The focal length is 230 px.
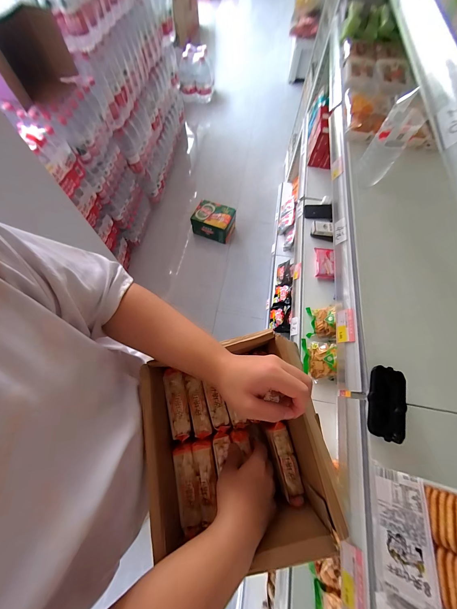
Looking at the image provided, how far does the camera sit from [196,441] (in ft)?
1.385

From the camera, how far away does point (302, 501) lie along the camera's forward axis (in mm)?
404

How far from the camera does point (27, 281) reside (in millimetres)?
226

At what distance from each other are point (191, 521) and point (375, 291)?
745 millimetres

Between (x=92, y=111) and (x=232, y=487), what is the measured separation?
145.3 cm

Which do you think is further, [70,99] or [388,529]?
[70,99]

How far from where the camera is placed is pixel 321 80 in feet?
3.701

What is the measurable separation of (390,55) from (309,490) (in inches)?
50.07

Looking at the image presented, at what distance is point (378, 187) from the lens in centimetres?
59.0

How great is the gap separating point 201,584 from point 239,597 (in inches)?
45.49

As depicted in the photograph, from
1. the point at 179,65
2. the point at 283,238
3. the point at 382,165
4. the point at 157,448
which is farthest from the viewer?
the point at 179,65

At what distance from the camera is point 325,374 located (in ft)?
2.564

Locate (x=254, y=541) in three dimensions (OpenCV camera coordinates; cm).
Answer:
(3.0, 27.9, 29.3)

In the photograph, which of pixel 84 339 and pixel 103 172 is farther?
pixel 103 172

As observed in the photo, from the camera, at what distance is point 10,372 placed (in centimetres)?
19.5

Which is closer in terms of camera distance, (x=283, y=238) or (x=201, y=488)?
(x=201, y=488)

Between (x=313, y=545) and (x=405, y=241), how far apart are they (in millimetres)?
699

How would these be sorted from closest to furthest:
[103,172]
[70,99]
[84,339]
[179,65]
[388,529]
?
[84,339] < [388,529] < [70,99] < [103,172] < [179,65]

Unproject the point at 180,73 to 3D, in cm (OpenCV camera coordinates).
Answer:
(-43.3, -211.8, 200.3)

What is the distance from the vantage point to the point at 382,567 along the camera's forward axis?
33.5 cm

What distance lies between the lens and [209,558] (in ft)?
0.912

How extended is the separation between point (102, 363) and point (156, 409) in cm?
17.6

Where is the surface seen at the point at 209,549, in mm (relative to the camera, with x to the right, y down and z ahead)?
(-23, 281, 284)
